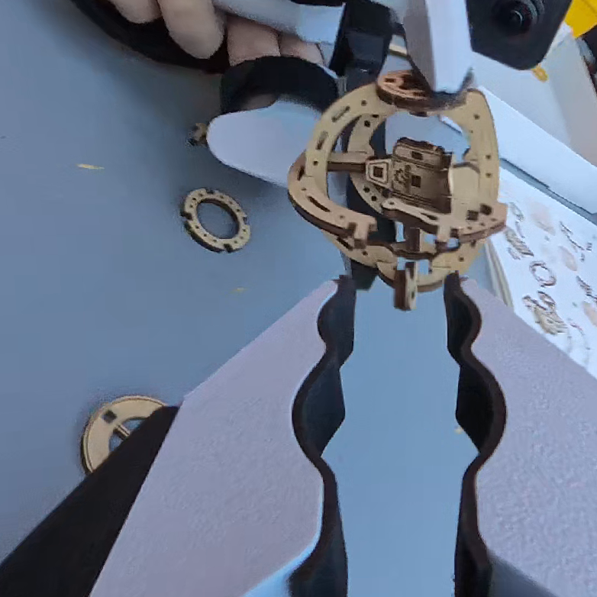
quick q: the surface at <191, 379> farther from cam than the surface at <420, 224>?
yes
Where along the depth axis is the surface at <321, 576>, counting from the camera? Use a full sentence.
The distance from the camera to the surface at <321, 576> is 7.0 centimeters.
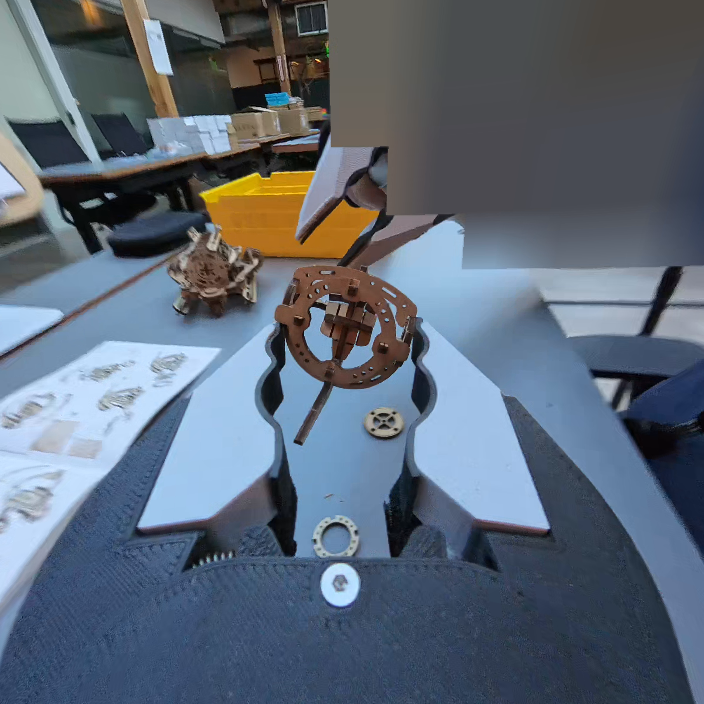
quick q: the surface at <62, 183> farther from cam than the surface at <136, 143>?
no
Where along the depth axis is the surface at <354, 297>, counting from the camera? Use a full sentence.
The distance from the camera to the surface at <354, 297> is 13.2 centimeters.
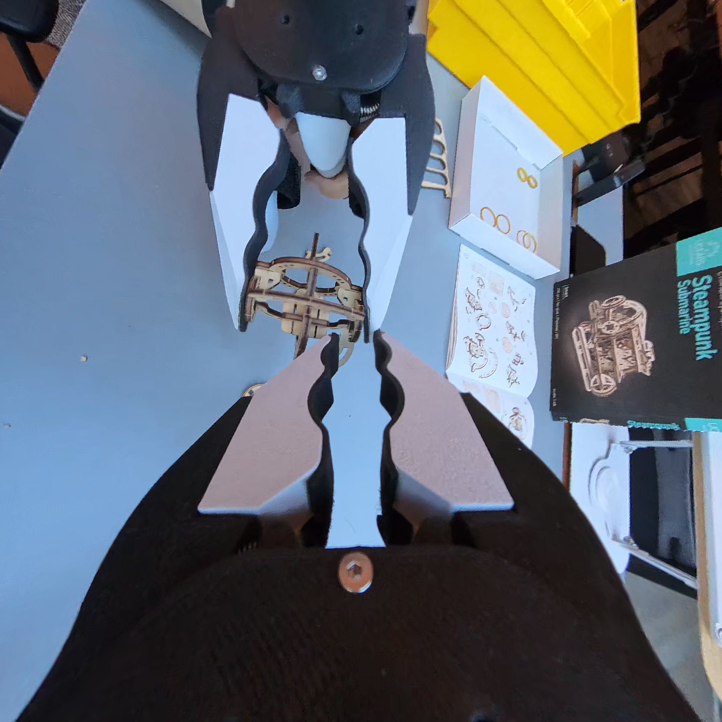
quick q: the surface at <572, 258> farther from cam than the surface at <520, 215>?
yes
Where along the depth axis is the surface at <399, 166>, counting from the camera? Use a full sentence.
The distance from the camera to the surface at <399, 166> is 13.7 centimeters.
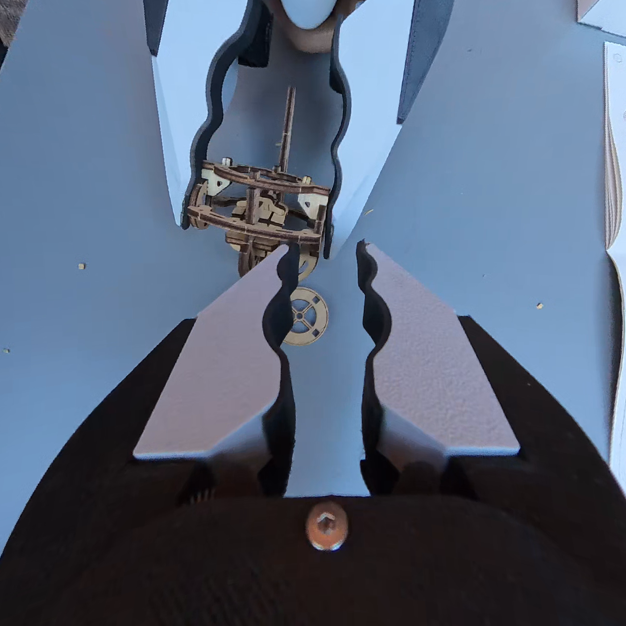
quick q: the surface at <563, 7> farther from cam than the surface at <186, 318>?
yes
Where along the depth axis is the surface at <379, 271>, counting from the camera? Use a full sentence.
The distance from the camera to the surface at <379, 271> is 11.1 centimeters.
